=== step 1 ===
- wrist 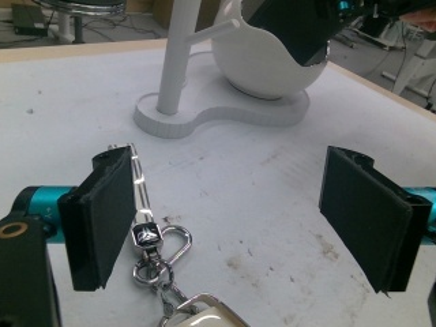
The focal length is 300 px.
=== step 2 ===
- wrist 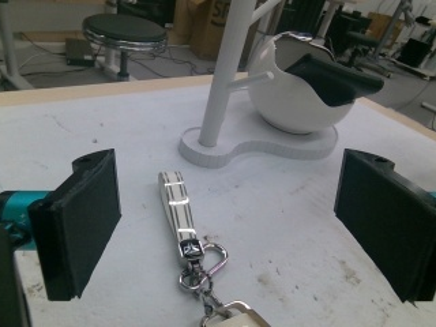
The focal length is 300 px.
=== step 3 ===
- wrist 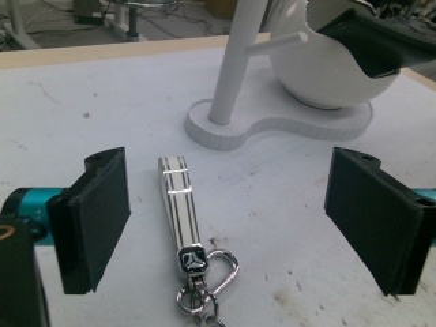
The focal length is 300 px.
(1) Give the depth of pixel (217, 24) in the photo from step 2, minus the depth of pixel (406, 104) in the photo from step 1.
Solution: 1842 millimeters
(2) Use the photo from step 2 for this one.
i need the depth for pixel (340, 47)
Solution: 3184 millimeters
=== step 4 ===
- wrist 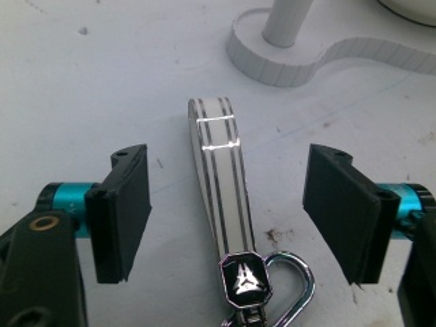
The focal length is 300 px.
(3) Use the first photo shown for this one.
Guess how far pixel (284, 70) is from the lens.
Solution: 301 millimeters
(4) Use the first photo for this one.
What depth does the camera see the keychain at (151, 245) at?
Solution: 162 millimeters
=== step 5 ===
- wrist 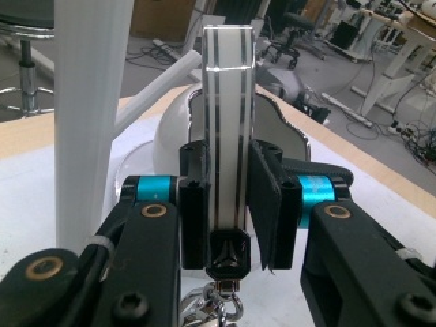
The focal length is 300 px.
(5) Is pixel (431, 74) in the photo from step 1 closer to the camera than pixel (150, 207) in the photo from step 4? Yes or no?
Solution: no
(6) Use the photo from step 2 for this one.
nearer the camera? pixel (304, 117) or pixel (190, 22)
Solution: pixel (304, 117)
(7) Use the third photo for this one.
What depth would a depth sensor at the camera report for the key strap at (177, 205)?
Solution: 185 millimeters
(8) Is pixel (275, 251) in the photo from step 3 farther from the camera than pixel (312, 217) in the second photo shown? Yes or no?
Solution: no
